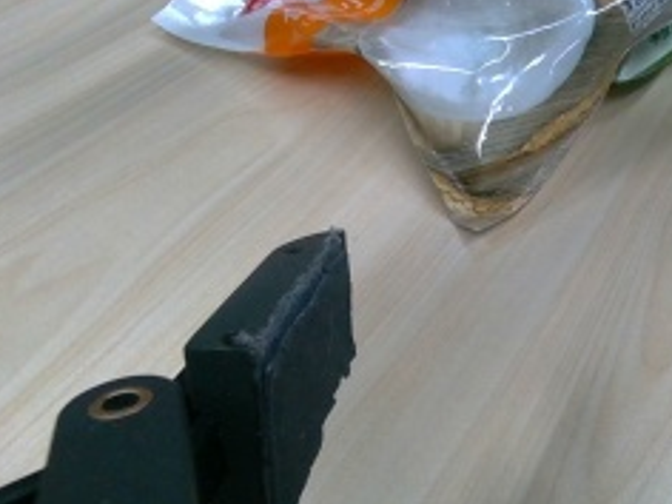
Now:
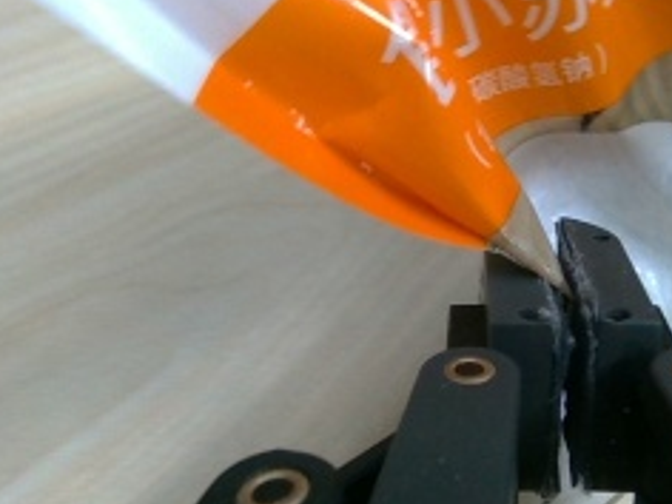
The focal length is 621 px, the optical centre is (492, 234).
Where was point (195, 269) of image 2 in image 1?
[285, 100]
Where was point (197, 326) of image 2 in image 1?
[292, 126]
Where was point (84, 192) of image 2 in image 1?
[214, 74]
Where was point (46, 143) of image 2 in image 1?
[188, 55]
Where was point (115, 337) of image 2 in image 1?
[247, 136]
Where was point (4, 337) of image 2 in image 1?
[190, 144]
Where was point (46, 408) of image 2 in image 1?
[218, 170]
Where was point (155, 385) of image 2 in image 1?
[273, 155]
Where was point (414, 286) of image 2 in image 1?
hidden
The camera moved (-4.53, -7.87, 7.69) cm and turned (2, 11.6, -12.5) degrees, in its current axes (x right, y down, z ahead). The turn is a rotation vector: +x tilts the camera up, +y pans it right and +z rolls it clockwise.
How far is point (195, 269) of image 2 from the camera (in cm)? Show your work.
In image 1: (285, 100)
Lens distortion: small
With the camera's turn undone = (285, 100) rotated by (-2, -11.6, 12.5) degrees = (173, 52)
Parallax in y = 52 − 269 = -217 px
Pixels from centre = 52 − 234 = -182 px
Depth = (focal length × move down − pixels from centre × move ahead) / parallax = (621 × (-7.87) − (-182) × 7.69) / (-217) = (-4887.27 − (-1399.58)) / (-217) = -3487.69 / (-217) = 16.1 cm
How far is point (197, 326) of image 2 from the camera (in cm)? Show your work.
In image 1: (292, 126)
Lens distortion: small
With the camera's turn undone = (292, 126) rotated by (-2, -11.6, 12.5) degrees = (174, 81)
Parallax in y = 81 − 326 = -245 px
Pixels from centre = 81 − 234 = -153 px
Depth = (focal length × move down − pixels from centre × move ahead) / parallax = (621 × (-7.87) − (-153) × 7.69) / (-245) = (-4887.27 − (-1176.57)) / (-245) = -3710.7 / (-245) = 15.1 cm
